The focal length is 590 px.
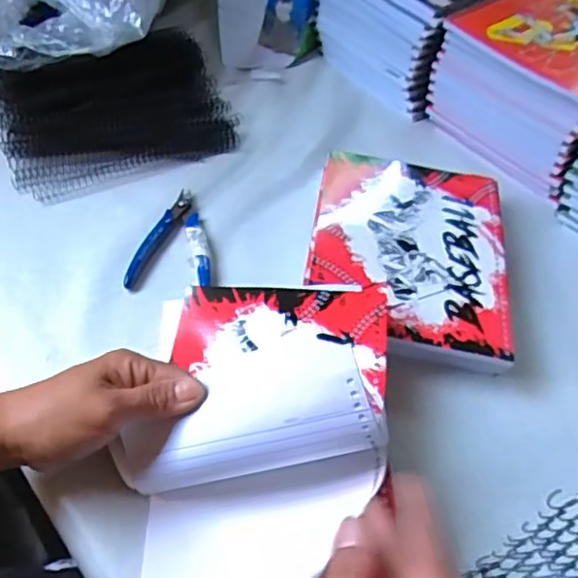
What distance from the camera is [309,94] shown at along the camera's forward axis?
0.66 meters

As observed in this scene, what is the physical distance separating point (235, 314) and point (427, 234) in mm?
178

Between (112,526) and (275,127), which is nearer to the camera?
(112,526)

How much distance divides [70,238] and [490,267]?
0.34 m

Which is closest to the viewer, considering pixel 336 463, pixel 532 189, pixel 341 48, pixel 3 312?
pixel 336 463

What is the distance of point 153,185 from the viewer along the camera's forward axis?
1.786 ft

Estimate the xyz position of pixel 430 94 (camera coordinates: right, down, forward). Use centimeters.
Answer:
(14.3, -20.2, 63.4)

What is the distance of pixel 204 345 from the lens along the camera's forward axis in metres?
0.42

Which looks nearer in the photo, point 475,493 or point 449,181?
point 475,493

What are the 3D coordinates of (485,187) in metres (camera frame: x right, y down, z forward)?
(0.168, -0.089, 0.544)

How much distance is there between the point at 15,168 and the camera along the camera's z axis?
52.5 centimetres

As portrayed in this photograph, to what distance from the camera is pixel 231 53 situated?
685 millimetres

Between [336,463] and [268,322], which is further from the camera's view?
[268,322]

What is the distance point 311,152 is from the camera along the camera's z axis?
2.005 feet

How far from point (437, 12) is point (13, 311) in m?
0.48

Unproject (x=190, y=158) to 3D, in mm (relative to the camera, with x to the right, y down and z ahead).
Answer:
(-97, -128, 570)

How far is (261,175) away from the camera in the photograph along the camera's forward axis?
581mm

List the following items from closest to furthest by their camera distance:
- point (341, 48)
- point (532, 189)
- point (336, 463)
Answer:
point (336, 463) < point (532, 189) < point (341, 48)

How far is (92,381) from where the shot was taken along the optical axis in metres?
0.33

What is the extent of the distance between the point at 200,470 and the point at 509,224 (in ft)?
1.32

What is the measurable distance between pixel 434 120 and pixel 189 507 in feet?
1.57

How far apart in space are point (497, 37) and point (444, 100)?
0.08 meters

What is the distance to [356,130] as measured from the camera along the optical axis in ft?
2.14
